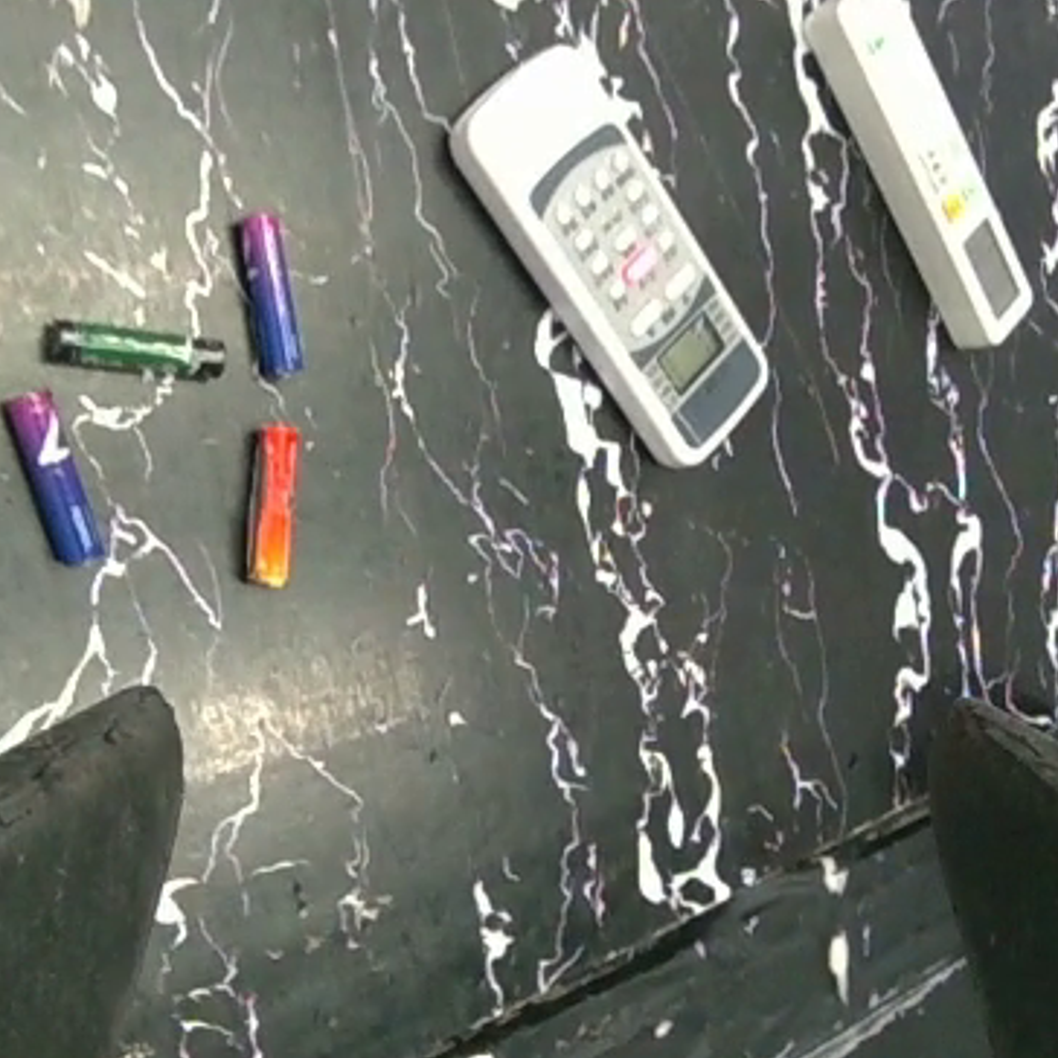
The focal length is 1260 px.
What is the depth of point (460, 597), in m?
0.38
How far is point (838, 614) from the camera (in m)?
0.48
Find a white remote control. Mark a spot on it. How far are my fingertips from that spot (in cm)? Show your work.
Where the fingertips would meet: at (550, 705), depth ≈ 14.9 cm
White remote control: at (553, 164), depth ≈ 38.0 cm
Ahead = object depth − fingertip depth = 38.0 − 14.9 = 23.1 cm
Right of the fingertips ≈ -0.3 cm
Down from the fingertips ≈ -13.6 cm
Total distance = √(ahead² + right² + down²) = √(23.1² + (-0.3)² + (-13.6)²) = 26.8 cm
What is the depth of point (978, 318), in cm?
50.2
